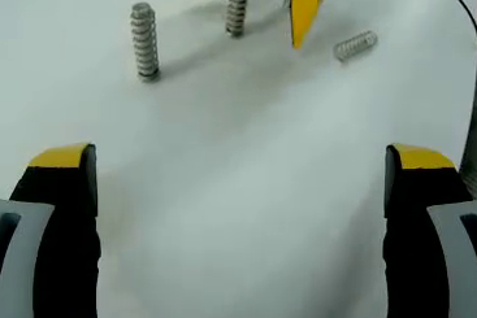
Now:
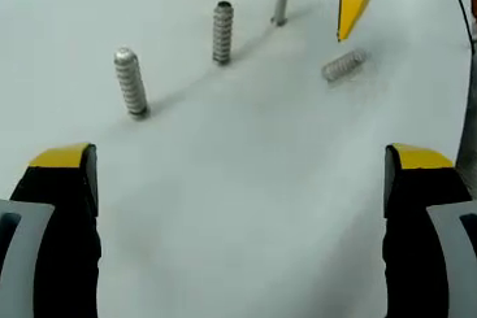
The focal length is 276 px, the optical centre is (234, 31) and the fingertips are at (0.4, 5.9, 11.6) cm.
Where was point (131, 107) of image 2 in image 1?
[142, 67]
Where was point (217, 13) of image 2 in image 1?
out of view
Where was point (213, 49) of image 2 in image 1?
[227, 20]
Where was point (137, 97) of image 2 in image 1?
[149, 57]
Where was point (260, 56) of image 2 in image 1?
[273, 31]
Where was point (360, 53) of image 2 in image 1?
[372, 36]
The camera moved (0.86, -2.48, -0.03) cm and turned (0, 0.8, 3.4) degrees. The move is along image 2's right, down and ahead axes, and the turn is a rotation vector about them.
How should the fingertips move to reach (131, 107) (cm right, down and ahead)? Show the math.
Same point in image 1: (142, 67)
Lens distortion: too large to triangulate
Depth ~ 18.2 cm
Right of the camera ~ -7.3 cm
Down from the camera ~ 5.4 cm
Offset = (right, down, depth) - fingertips = (-7.3, 5.4, 18.2) - (0.4, 5.9, 11.6) = (-7.7, -0.5, 6.6) cm
Between the fingers? no
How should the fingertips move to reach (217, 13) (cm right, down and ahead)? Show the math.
Same point in image 1: out of view, so can't triangulate
Depth ~ 21.9 cm
Right of the camera = (x - centre x) * depth / focal length = (217 - 234) * 21.9 / 276 = -1.3 cm
Down from the camera = (y - centre y) * depth / focal length = (13 - 31) * 21.9 / 276 = -1.4 cm
Offset = (right, down, depth) - fingertips = (-1.3, -1.4, 21.9) - (0.4, 5.9, 11.6) = (-1.7, -7.3, 10.3) cm
Between the fingers? no
